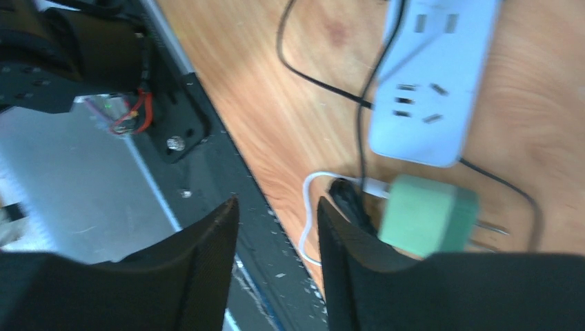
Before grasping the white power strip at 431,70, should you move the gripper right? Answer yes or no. yes
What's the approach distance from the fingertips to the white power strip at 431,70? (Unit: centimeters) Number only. 3.9
